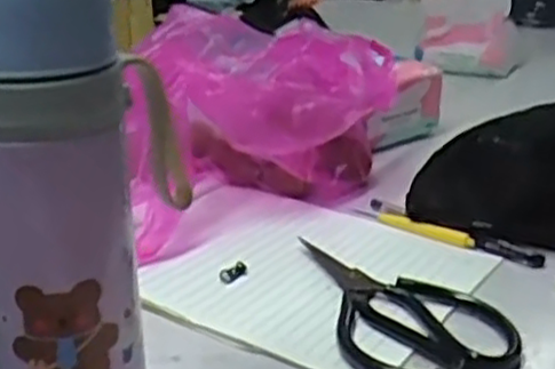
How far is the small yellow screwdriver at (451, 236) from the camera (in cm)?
59.3
